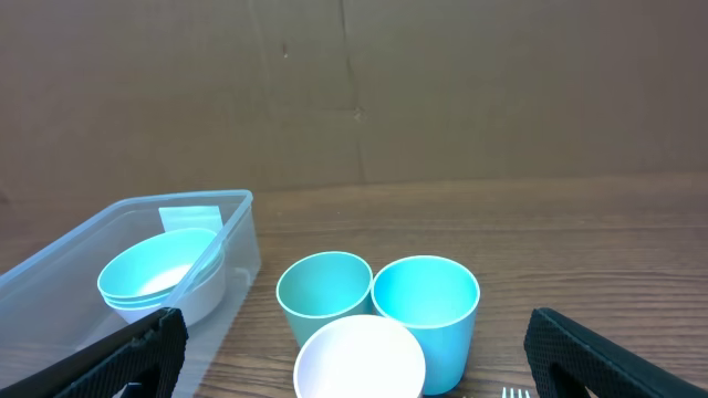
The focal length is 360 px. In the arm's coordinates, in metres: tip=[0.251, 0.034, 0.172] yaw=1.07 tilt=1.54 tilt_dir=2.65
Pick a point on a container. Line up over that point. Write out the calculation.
Container: pixel (58, 316)
Where the gripper would land: below the image
Error right in the image ≈ -0.313 m
Error up in the image ≈ 0.191 m
Image right, in the arm's axes = (cos(yaw), sin(yaw)) = (cos(1.07), sin(1.07)) = (0.480, 0.877)
Image up, in the arm's axes = (-sin(yaw), cos(yaw)) = (-0.877, 0.480)
Move = error right × image right + error up × image up = -0.313 × (0.480, 0.877) + 0.191 × (-0.877, 0.480) = (-0.318, -0.183) m
Goal = tip + move = (0.251, 0.034) + (-0.318, -0.183) = (-0.067, -0.149) m
Distance to move = √((-0.318)² + (-0.183)²) = 0.367 m
Lined up before the move (within 0.02 m)? 0.367 ≥ 0.02, so no
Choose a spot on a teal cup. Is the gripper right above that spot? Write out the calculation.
Teal cup: pixel (426, 293)
Where the gripper would land: below the image
Error right in the image ≈ 0.044 m
Error up in the image ≈ 0.162 m
Image right, in the arm's axes = (cos(yaw), sin(yaw)) = (cos(1.07), sin(1.07)) = (0.480, 0.877)
Image up, in the arm's axes = (-sin(yaw), cos(yaw)) = (-0.877, 0.480)
Move = error right × image right + error up × image up = 0.044 × (0.480, 0.877) + 0.162 × (-0.877, 0.480) = (-0.121, 0.116) m
Goal = tip + move = (0.251, 0.034) + (-0.121, 0.116) = (0.130, 0.150) m
Distance to move = √((-0.121)² + 0.116²) = 0.168 m
Lined up (within 0.02 m)? 0.168 ≥ 0.02, so no
